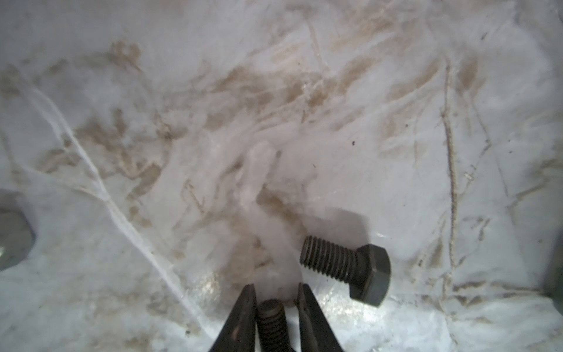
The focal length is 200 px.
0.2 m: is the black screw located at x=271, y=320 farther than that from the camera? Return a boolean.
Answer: False
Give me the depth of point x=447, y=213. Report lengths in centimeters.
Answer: Approximately 10 cm
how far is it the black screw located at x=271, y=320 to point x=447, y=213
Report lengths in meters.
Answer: Approximately 0.10 m
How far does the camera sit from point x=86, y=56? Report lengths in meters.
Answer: Approximately 0.08 m
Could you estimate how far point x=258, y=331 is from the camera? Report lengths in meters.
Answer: Approximately 0.09 m
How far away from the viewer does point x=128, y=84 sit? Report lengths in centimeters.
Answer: Approximately 8 cm
